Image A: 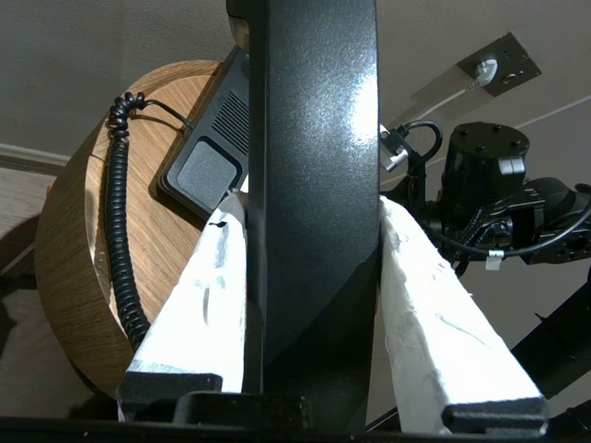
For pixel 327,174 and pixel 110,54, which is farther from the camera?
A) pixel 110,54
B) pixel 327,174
A
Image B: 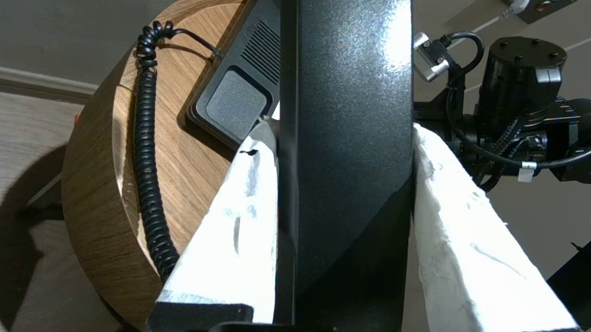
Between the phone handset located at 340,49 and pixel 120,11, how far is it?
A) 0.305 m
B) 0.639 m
B
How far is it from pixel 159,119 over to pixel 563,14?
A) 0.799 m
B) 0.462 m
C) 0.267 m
A
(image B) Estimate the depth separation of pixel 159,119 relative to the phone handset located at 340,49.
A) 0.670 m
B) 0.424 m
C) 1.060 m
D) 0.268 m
D
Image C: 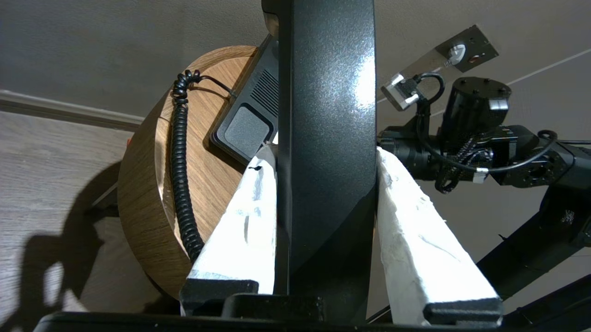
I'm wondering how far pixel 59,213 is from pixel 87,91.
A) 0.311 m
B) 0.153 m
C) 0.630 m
A
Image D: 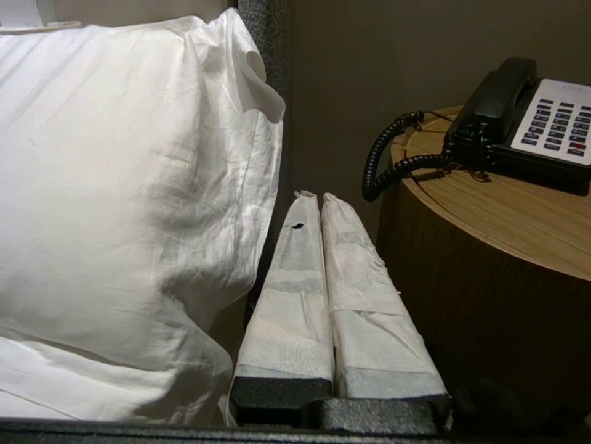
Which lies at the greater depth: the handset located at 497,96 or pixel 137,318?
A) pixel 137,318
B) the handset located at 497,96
B
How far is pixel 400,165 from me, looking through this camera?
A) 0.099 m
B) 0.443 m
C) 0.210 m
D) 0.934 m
B
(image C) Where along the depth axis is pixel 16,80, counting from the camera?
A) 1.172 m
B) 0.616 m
B
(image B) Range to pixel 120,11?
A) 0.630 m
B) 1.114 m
A
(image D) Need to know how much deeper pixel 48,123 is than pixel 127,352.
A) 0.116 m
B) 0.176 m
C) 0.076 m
C
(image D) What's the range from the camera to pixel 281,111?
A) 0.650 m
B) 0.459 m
B
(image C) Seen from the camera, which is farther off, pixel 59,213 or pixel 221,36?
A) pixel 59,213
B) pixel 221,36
A
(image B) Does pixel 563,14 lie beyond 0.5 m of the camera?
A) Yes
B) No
A
